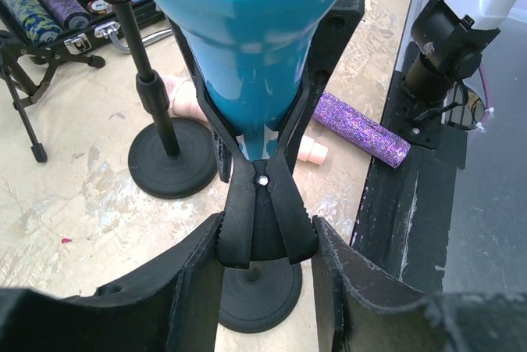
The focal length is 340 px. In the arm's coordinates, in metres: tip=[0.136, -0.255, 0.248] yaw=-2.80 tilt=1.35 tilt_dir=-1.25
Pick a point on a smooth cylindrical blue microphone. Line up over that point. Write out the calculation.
Smooth cylindrical blue microphone: pixel (246, 17)
Spot straight below the gripper: (269, 222)
Error right in the image ≈ -0.011 m
Error up in the image ≈ 0.009 m
Image right, in the arm's axes = (cos(yaw), sin(yaw)) = (cos(-2.80), sin(-2.80)) = (-0.942, -0.335)
Image up, in the arm's axes = (-sin(yaw), cos(yaw)) = (0.335, -0.942)
Move = error right * image right + error up * image up = -0.011 * (-0.942, -0.335) + 0.009 * (0.335, -0.942) = (0.013, -0.005) m
Goal = tip + move = (0.136, -0.255) + (0.013, -0.005) = (0.149, -0.260) m
Distance to move = sqrt(0.013^2 + (-0.005)^2) = 0.014 m
Lined up before moving (within 0.02 m)? 0.014 < 0.02, so yes
